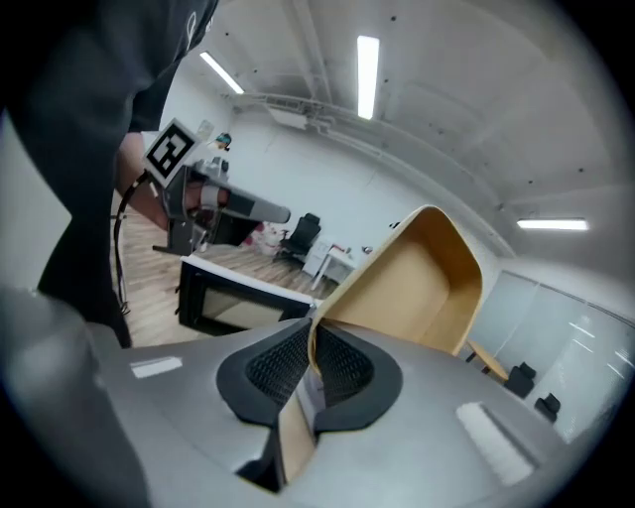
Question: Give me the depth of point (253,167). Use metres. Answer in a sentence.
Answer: I'd say 3.69 m.

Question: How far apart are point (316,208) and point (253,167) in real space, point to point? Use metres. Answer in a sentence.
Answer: My estimate is 2.23 m.

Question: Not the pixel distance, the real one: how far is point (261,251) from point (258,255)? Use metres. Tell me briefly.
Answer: roughly 0.23 m

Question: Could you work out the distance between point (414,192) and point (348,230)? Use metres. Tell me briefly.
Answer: Somewhere around 1.80 m.

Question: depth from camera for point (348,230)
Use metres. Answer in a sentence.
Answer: I'd estimate 3.38 m.

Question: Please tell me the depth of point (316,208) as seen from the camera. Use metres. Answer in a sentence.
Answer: Its depth is about 3.48 m.

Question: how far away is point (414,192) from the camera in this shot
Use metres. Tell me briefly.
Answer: 3.00 m.

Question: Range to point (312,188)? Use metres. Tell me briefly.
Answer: 3.45 m from the camera.

